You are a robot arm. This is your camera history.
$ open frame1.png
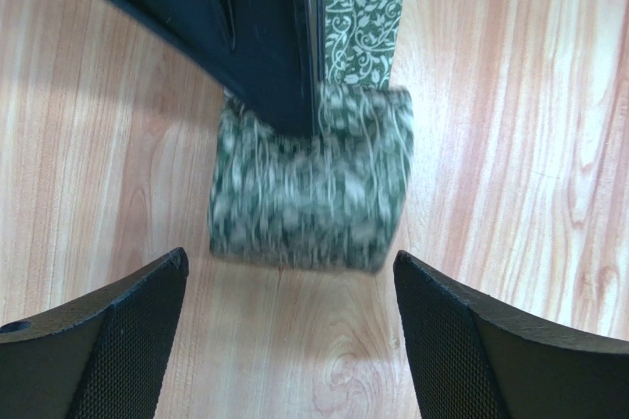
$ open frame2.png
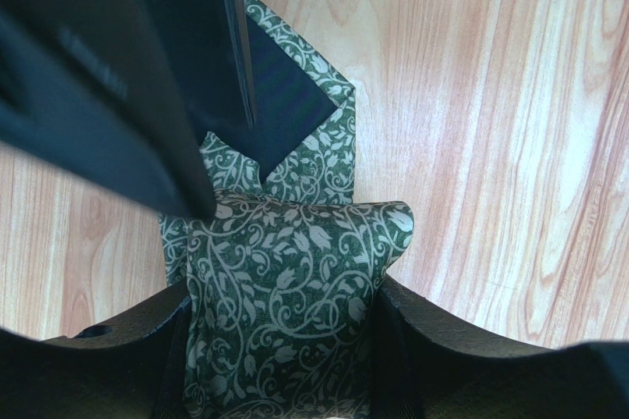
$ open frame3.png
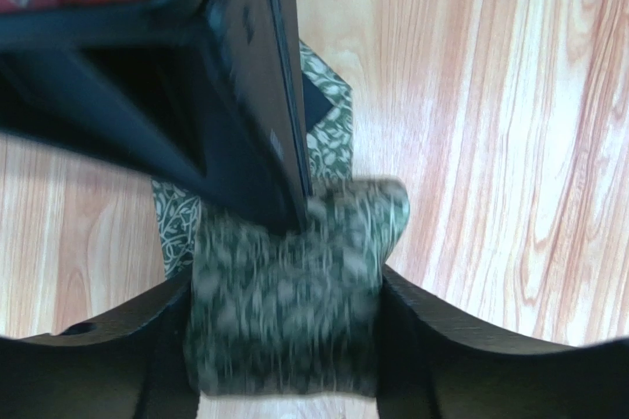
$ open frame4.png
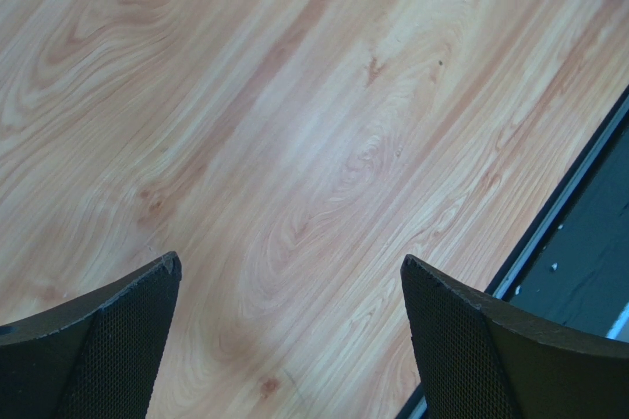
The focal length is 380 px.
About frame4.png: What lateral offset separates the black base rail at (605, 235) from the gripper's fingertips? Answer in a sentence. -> The left-right offset of the black base rail at (605, 235) with respect to the end effector is 12 in to the right.
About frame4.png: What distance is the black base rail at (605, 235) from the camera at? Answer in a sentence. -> The range from the camera to the black base rail at (605, 235) is 14 in.
